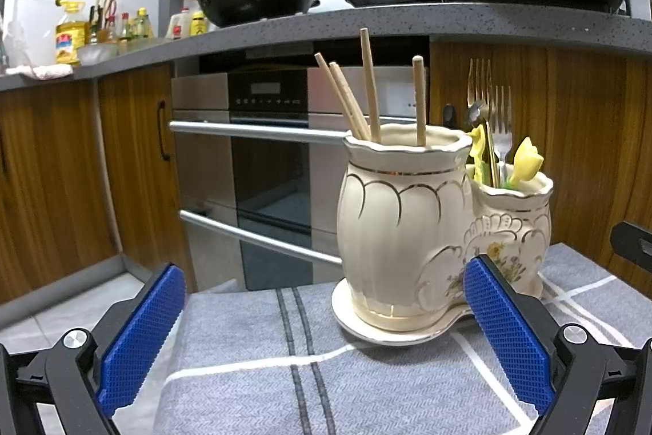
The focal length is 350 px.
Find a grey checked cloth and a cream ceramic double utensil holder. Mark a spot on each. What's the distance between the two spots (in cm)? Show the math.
Grey checked cloth: at (283, 418), depth ~ 17.0 cm
Cream ceramic double utensil holder: at (406, 216), depth ~ 19.4 cm
Offset across the image ~ 14.1 cm
Depth offset = 19.4 - 17.0 = 2.4 cm
Distance = sqrt(offset across the image**2 + depth offset**2) = sqrt(14.1**2 + 2.4**2) = 14.3 cm
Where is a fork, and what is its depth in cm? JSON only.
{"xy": [502, 144], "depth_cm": 29.0}
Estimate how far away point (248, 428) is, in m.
0.160
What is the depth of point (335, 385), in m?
0.199
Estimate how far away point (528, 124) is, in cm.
41.1
